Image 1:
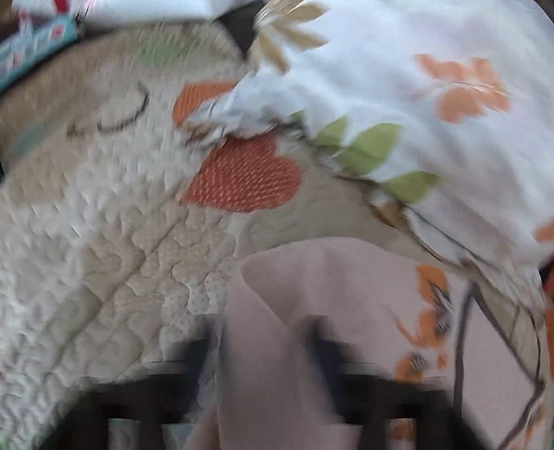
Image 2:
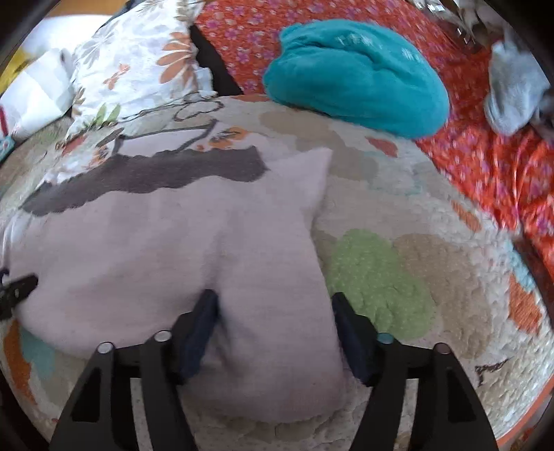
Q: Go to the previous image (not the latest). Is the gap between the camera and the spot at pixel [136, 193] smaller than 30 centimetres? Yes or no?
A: Yes
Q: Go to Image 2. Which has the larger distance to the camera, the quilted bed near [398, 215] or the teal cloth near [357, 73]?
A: The teal cloth
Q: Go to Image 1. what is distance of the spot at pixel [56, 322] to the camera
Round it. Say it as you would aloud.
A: Eleven centimetres
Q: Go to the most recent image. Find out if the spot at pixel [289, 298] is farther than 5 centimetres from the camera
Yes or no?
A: Yes
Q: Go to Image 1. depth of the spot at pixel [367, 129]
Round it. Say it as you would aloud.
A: Eighteen centimetres
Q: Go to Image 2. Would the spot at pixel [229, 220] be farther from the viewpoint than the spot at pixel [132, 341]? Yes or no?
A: Yes
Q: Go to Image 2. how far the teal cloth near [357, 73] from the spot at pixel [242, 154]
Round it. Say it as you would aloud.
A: Twenty-six centimetres
